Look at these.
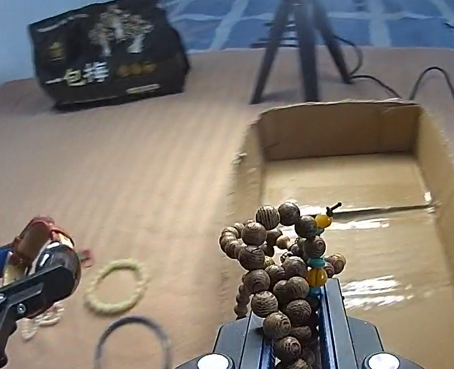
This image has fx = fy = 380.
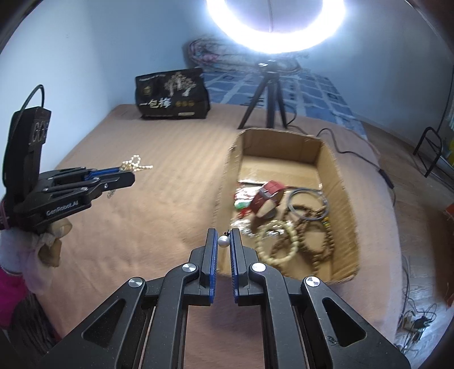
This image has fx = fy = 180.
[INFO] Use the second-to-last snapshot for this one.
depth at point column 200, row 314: 11.9 in
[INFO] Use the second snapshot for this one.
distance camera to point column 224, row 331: 6.3 in
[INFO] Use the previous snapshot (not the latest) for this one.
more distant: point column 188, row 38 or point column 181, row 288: point column 188, row 38
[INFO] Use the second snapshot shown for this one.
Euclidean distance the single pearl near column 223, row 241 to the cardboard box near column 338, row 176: 8.7 in
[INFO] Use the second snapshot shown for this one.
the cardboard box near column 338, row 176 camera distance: 9.2 in
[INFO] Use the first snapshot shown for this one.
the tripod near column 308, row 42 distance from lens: 14.5 in
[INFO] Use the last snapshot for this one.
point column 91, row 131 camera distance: 20.5 in
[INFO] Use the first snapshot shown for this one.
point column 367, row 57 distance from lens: 20.0 in
